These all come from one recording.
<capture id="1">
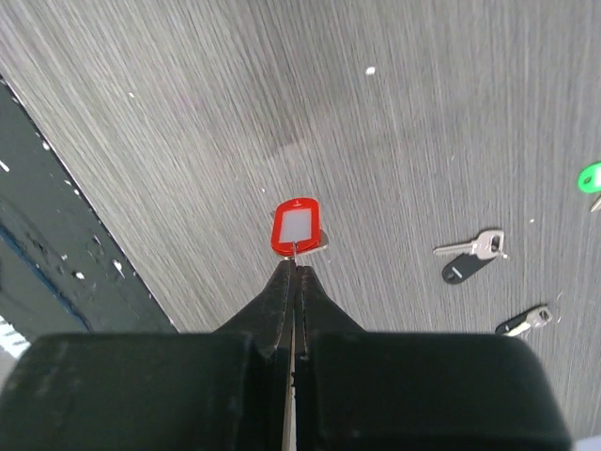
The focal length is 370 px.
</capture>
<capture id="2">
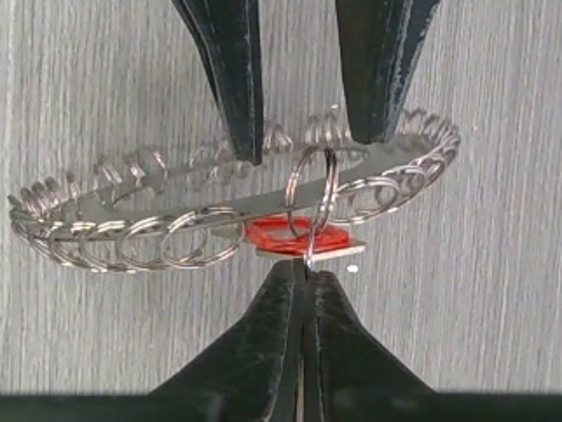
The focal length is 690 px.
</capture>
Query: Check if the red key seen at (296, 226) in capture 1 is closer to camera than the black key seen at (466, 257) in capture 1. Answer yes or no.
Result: yes
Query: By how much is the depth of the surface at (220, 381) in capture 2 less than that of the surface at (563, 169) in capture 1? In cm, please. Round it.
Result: 17 cm
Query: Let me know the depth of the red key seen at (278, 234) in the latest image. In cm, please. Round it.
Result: ~16 cm
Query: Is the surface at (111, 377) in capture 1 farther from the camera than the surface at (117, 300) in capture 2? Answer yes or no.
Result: no
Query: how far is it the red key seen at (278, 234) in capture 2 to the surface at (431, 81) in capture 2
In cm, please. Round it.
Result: ~20 cm
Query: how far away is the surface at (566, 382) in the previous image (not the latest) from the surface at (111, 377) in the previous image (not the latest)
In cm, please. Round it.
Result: ~49 cm
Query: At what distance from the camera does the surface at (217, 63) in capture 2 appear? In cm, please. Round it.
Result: ~13 cm
